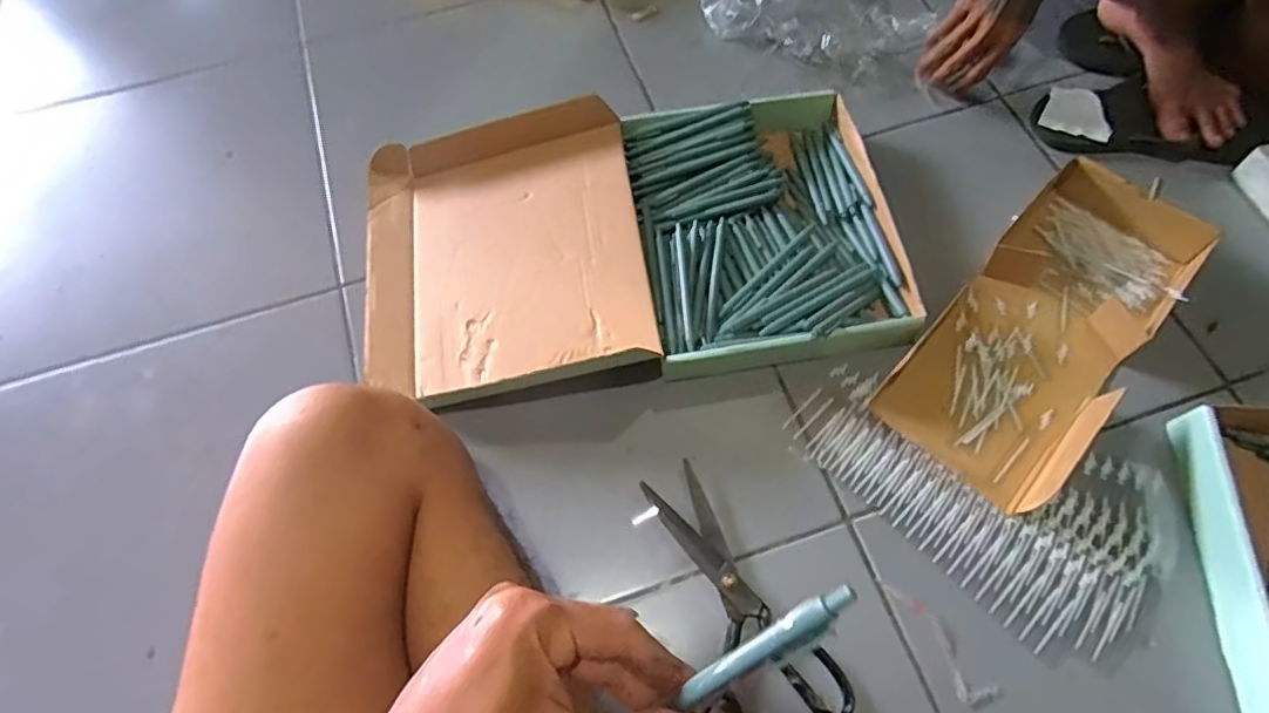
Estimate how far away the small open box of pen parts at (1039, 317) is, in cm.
64.9
